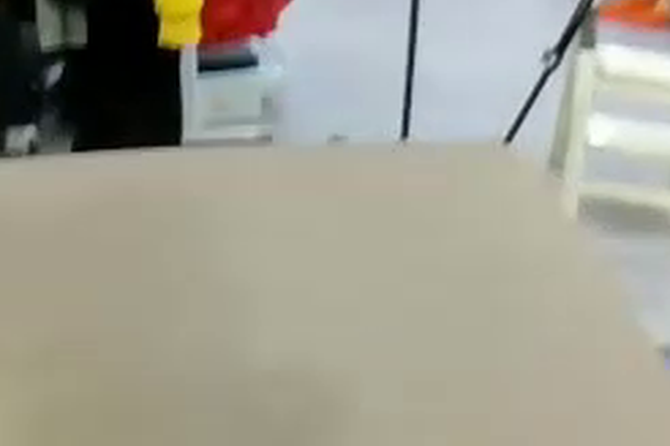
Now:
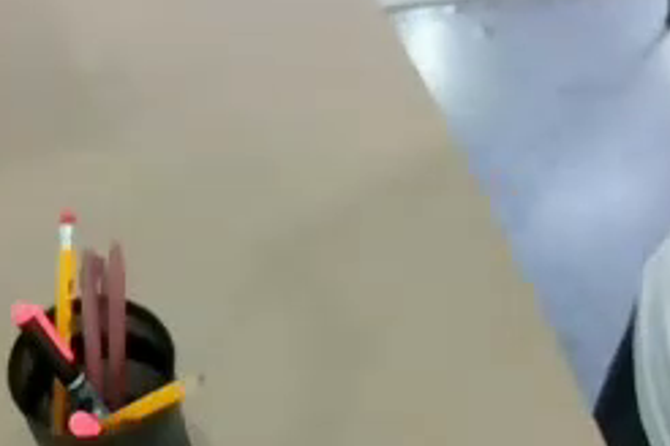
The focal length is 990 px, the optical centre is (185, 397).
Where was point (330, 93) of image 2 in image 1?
[586, 438]
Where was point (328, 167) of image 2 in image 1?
out of view
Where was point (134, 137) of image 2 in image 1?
out of view
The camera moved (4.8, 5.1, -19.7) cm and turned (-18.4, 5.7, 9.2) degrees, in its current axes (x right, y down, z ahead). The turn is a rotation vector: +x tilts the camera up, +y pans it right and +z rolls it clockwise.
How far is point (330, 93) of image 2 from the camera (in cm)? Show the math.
Same point in image 1: (586, 438)
Lens distortion: too large to triangulate
Estimated depth ≈ 70.2 cm
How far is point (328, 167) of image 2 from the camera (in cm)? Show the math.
Same point in image 1: out of view, so can't triangulate
Estimated depth ≈ 66.2 cm
